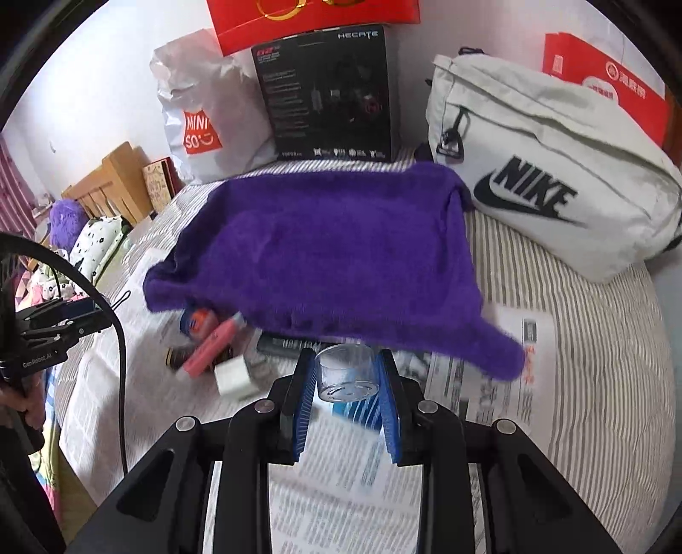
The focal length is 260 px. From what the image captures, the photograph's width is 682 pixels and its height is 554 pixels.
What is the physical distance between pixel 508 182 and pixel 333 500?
1.098 ft

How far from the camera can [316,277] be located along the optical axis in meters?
0.256

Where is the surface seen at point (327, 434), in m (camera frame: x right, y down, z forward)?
(-0.014, 0.107, 0.173)

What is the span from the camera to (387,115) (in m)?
0.322

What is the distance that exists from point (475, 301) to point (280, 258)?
20.0 cm

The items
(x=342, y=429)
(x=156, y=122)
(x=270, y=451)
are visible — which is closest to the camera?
(x=270, y=451)

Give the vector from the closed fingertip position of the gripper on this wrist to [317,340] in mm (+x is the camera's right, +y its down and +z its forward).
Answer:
(-25, 5, 83)

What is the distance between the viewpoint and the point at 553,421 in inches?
5.64

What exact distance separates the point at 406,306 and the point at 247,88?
42.6 cm

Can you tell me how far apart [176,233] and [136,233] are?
45.0 centimetres

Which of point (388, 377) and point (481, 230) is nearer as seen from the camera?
point (388, 377)

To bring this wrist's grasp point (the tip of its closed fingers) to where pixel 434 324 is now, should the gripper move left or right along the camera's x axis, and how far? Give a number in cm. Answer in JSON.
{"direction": "right", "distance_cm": 6.0}

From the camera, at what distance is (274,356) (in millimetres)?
216

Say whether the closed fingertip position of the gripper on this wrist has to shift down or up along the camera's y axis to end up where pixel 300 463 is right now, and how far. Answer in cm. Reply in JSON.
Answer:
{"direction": "down", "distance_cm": 9.0}

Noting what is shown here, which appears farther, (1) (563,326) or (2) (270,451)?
(1) (563,326)

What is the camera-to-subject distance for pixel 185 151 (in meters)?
0.370

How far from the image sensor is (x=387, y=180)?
1.001 ft

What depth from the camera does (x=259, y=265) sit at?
0.908ft

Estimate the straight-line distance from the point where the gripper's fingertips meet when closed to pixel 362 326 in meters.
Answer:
0.065

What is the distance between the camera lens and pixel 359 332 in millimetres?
200

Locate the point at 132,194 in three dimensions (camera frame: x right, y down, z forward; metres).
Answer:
(-0.752, -0.333, 0.647)

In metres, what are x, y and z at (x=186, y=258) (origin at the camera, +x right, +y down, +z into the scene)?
(-0.202, -0.039, 0.285)

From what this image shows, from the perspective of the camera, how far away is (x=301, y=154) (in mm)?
423

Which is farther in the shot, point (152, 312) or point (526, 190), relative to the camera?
point (152, 312)

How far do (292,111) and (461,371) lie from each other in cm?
43.1

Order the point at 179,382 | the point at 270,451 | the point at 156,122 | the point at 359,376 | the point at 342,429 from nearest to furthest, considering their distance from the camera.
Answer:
the point at 270,451, the point at 359,376, the point at 342,429, the point at 179,382, the point at 156,122

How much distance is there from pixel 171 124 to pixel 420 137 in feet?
1.550
